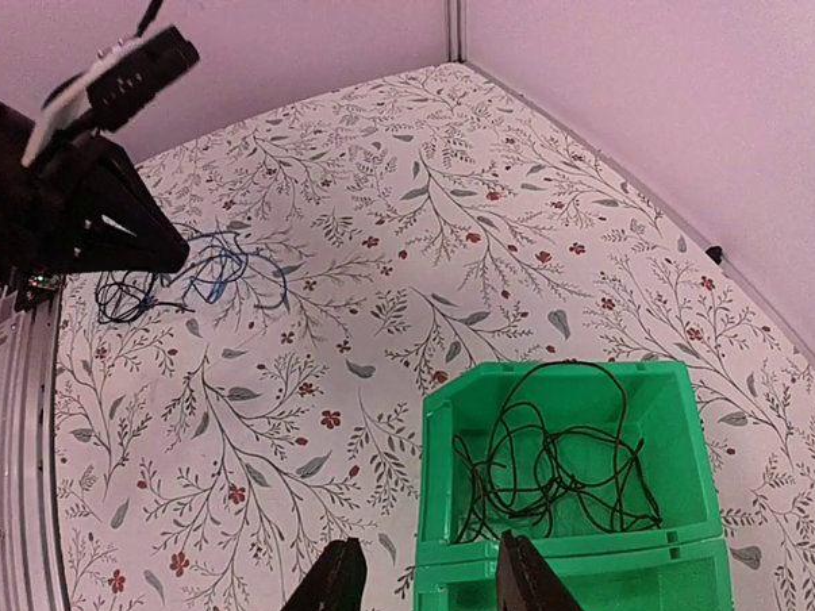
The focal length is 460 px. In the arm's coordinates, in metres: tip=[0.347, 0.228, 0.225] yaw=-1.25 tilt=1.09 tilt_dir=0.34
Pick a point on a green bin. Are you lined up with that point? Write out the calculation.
Green bin: at (439, 521)
Where the gripper would land if lowered straight down: (438, 597)
Error right in the image ≈ 0.002 m
Error up in the image ≈ 0.048 m
Image right, in the arm's axes = (cos(yaw), sin(yaw)) = (cos(-1.25), sin(-1.25)) = (0.315, -0.949)
Image up, in the arm's axes = (-sin(yaw), cos(yaw)) = (0.949, 0.315)
Move = error right × image right + error up × image up = 0.002 × (0.315, -0.949) + 0.048 × (0.949, 0.315) = (0.046, 0.013) m
Target = tip + move = (0.347, 0.228) + (0.046, 0.013) = (0.393, 0.241) m
Length of the move = √(0.046² + 0.013²) = 0.048 m
Lined up (within 0.02 m)? 0.048 ≥ 0.02, so no
